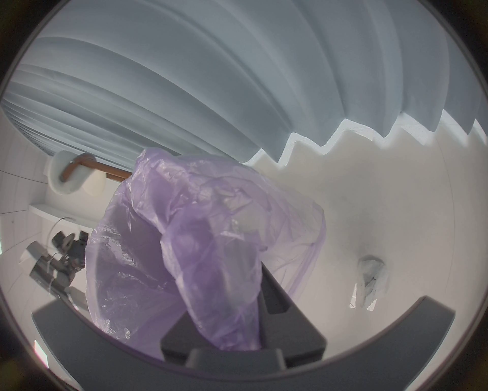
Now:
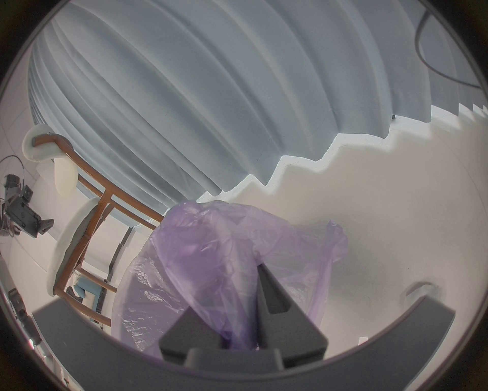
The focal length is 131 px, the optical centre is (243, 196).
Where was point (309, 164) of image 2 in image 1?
[314, 146]
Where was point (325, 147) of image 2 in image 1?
[330, 133]
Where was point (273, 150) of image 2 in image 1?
[283, 129]
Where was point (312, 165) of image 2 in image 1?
[317, 148]
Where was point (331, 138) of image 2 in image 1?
[337, 123]
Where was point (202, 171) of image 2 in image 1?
[221, 150]
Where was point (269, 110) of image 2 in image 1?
[281, 101]
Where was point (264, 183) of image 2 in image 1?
[275, 160]
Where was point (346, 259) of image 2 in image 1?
[328, 227]
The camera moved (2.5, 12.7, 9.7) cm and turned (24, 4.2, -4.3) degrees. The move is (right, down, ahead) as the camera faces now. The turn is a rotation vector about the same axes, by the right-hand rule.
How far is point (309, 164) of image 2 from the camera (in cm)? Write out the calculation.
Same point in image 1: (314, 146)
Lens distortion: too large to triangulate
Depth ~ 38.1 cm
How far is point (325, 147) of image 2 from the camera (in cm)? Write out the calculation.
Same point in image 1: (330, 133)
Lens distortion: too large to triangulate
Depth ~ 33.8 cm
